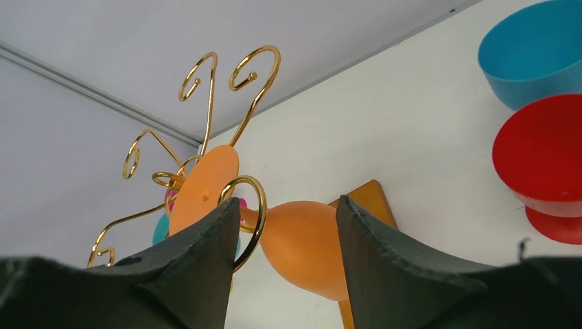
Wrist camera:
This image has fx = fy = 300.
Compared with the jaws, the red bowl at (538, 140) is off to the right.
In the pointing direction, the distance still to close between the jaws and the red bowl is 0.094 m.
